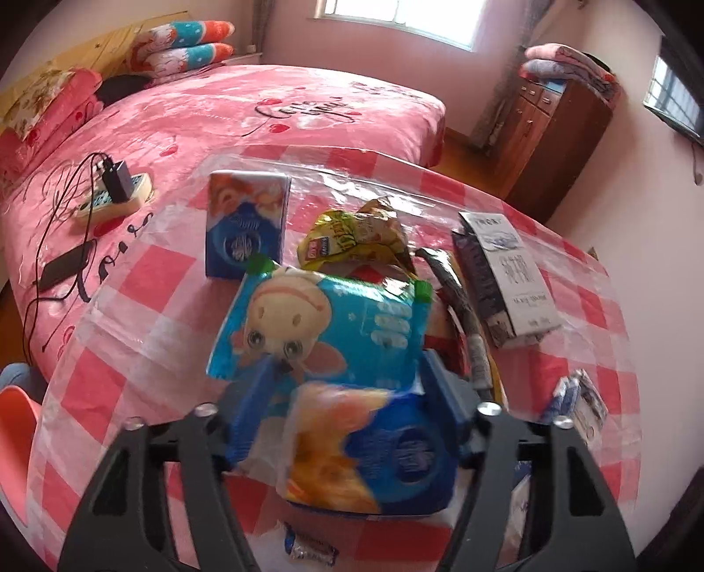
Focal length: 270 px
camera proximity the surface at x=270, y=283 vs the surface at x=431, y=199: The surface at x=270, y=283
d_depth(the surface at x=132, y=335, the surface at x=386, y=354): 2.9 cm
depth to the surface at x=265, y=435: 11.2 cm
